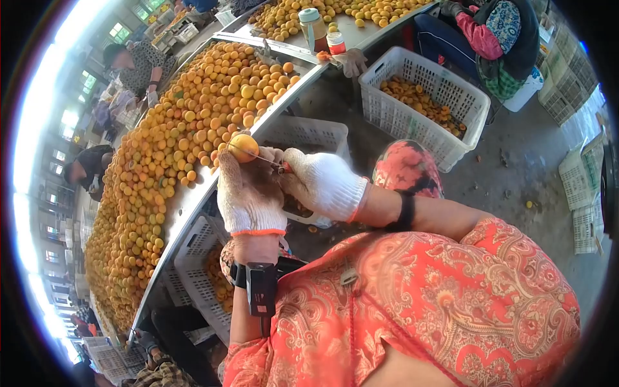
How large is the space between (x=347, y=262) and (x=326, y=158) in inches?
5.70

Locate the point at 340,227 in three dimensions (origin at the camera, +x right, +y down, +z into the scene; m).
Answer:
(0.102, 0.158, 0.825)

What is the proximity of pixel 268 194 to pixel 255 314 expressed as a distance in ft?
0.53

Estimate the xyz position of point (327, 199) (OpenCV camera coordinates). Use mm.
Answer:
(14, 11, 241)

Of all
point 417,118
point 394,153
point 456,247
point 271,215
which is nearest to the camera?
point 456,247

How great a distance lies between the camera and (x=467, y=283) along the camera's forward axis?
0.412 ft

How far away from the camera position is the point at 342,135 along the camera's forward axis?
65.1 cm

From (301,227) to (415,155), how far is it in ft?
2.09

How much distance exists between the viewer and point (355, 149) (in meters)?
0.96

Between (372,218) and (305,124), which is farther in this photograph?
(305,124)

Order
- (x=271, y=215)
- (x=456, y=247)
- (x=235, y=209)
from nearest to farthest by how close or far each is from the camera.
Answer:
(x=456, y=247) < (x=235, y=209) < (x=271, y=215)

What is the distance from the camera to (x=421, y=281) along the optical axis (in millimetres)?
158

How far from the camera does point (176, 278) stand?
0.80 m

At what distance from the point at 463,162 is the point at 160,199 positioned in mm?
1353

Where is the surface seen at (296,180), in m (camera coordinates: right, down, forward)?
(-0.024, -0.012, 0.248)

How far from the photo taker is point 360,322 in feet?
0.56

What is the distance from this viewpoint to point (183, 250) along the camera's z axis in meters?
0.75

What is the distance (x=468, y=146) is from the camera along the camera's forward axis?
524 mm

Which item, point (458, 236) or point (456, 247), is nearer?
point (456, 247)

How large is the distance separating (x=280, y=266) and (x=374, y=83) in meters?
0.83

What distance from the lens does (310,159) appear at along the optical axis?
0.25 m

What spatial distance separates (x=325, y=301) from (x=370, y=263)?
0.233 ft

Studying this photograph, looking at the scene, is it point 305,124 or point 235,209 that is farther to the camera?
point 305,124
